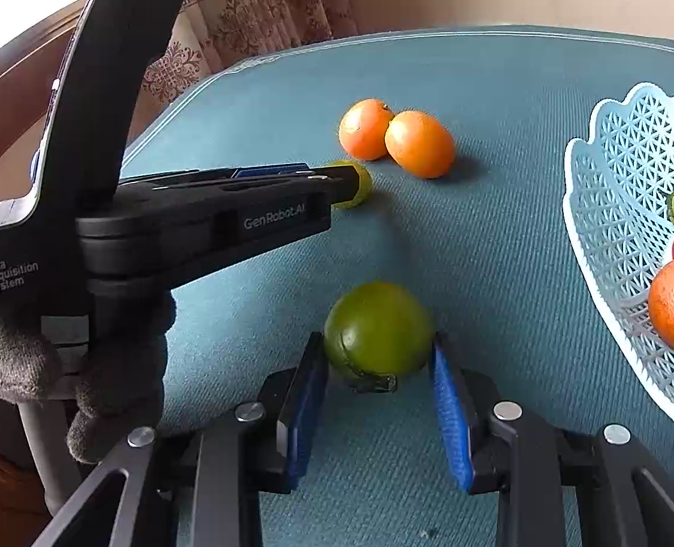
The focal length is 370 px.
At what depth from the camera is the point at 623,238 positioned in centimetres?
12.6

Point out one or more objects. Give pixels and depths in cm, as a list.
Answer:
- light blue lattice basket [621,140]: 13.1 cm

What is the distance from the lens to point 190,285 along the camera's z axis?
22.4cm

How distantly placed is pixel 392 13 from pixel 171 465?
148.0 centimetres

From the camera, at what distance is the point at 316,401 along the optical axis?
3.86 inches

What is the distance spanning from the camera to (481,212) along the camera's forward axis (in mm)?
184

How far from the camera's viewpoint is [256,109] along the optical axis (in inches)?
14.05

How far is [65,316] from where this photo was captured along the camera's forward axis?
0.249 feet

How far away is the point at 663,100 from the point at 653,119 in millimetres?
16

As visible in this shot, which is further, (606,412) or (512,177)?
(512,177)

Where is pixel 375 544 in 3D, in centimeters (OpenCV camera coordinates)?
(1.1, 10.2, 11.0)

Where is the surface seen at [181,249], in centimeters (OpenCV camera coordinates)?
(-3.8, -0.5, 8.5)

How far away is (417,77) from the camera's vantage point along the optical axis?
304 millimetres

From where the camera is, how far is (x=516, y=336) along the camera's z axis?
139mm

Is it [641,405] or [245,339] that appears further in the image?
[245,339]

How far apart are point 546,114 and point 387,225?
0.499 ft

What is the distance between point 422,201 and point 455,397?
0.461ft

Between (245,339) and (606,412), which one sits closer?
(606,412)
